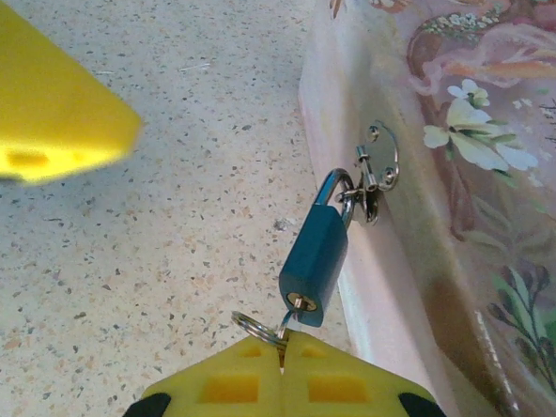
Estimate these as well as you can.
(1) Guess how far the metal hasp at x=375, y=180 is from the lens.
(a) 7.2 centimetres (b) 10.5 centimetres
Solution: (b) 10.5 centimetres
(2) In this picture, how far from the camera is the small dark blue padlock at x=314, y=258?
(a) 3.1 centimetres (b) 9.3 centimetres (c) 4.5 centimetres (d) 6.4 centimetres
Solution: (b) 9.3 centimetres
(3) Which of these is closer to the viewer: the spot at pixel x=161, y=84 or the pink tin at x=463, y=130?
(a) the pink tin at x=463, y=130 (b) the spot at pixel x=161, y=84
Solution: (a) the pink tin at x=463, y=130
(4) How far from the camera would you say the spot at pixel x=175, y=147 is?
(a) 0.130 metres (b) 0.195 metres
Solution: (b) 0.195 metres
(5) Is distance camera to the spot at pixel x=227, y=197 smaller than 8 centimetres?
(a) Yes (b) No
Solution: (b) No
